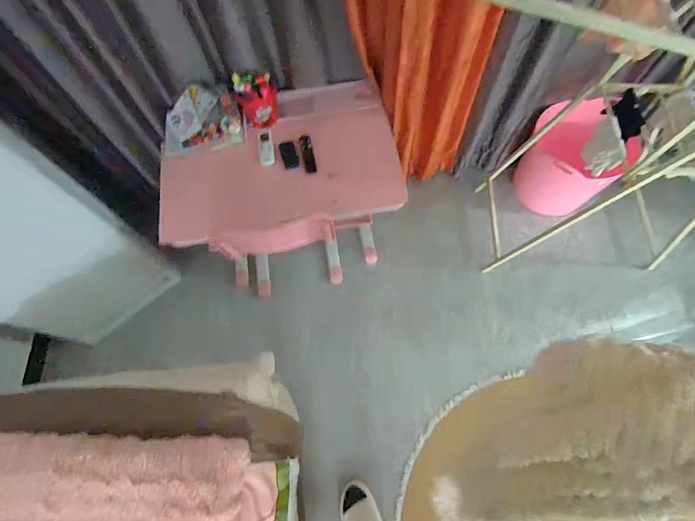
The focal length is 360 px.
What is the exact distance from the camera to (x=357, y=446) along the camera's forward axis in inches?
56.77

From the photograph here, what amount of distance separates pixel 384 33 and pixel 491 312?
1.166 meters

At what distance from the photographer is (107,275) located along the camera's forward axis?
147.3 centimetres

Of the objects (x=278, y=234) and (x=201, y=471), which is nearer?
(x=201, y=471)

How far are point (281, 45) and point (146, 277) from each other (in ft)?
3.550

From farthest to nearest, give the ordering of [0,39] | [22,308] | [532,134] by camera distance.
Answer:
[532,134]
[22,308]
[0,39]

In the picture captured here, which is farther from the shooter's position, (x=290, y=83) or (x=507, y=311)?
(x=507, y=311)

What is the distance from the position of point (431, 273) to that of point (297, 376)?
760 millimetres

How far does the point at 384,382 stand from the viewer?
147.6cm

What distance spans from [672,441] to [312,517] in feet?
4.611

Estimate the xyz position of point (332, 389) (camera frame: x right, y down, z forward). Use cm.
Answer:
(-6.3, 54.8, 153.3)

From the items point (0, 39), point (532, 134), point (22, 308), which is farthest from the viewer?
point (532, 134)

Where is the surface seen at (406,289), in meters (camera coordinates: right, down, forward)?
(0.268, 0.132, 1.646)

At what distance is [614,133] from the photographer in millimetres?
1189

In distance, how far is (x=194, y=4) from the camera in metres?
1.063

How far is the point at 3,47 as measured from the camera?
87.8 centimetres

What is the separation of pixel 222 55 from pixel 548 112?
4.134 feet

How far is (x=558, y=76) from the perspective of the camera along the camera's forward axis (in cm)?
130.8

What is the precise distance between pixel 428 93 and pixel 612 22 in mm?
649

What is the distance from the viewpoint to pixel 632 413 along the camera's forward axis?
0.349 metres

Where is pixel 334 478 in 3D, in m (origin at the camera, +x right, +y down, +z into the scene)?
(-0.051, 0.860, 1.421)

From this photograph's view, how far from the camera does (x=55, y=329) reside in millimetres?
1374
